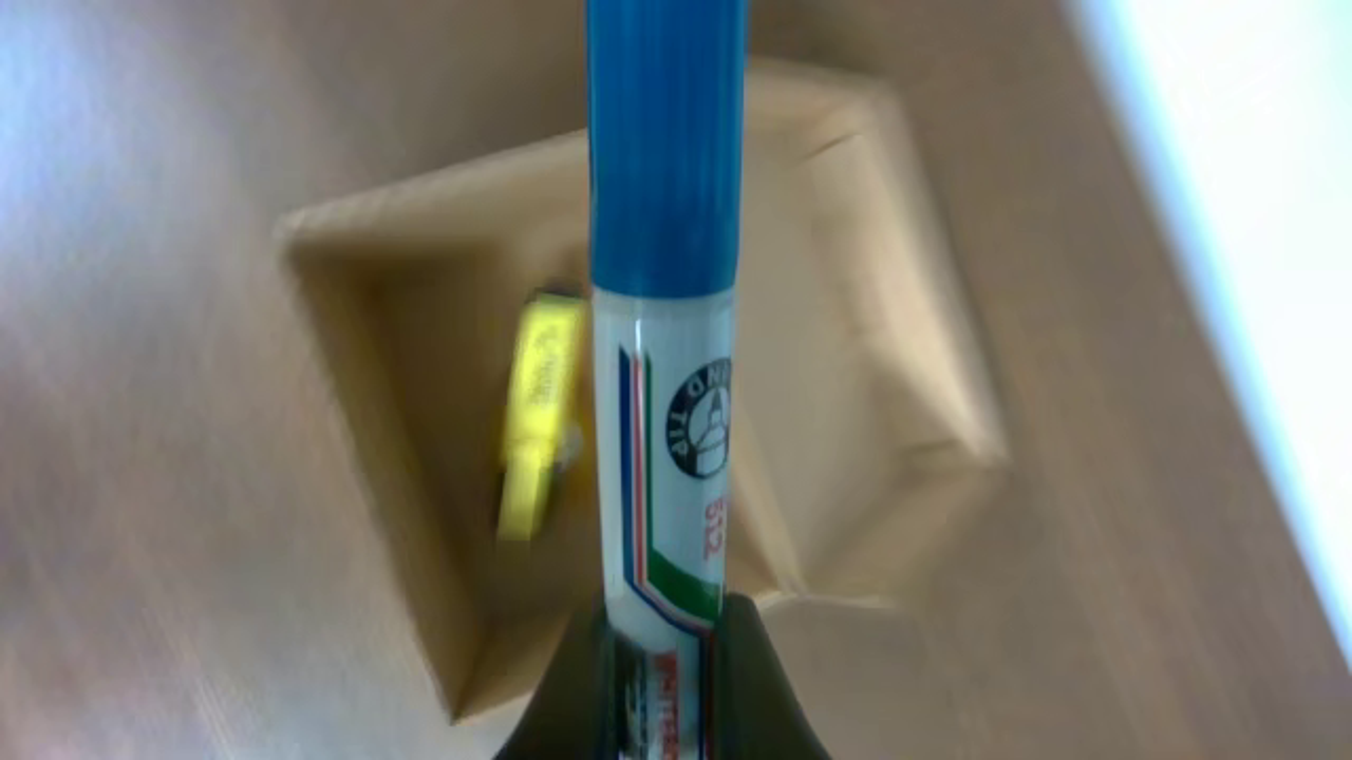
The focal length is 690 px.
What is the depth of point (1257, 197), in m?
0.357
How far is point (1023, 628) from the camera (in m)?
0.393
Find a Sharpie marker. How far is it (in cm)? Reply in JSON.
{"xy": [664, 43], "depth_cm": 6.1}
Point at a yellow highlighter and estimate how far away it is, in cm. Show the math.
Position in the image: (556, 313)
Endpoints: (519, 540), (556, 291)
Span in pixels = √((556 - 519)² + (540 - 291)²) = 252 px
Physical span ≈ 12.6 cm
Distance from the camera = focal length · physical span / span in pixels = 690 · 12.6 / 252 = 34.5 cm
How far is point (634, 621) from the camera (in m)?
0.079
